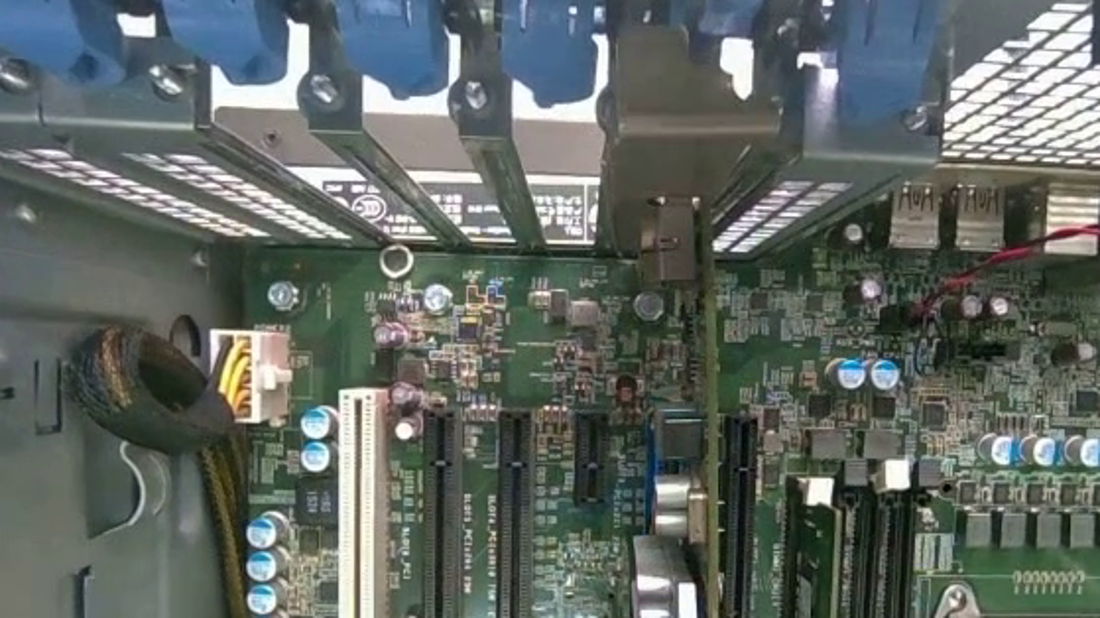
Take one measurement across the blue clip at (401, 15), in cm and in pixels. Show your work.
Real size: about 1.2 cm
Edge pixels: (338, 26), (439, 10)
Apparent size = sqrt((439 - 338)^2 + (26 - 10)^2) = 102 px
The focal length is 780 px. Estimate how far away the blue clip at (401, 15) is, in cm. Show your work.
Depth = focal length * real size / apparent size = 780 * 1.2 / 102 = 9.2 cm
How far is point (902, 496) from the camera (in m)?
0.214
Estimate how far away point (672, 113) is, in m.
0.106
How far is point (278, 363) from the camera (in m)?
0.202
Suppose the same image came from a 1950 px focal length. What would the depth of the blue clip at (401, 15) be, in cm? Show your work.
Depth = focal length * real size / apparent size = 1950 * 1.2 / 102 = 22.9 cm
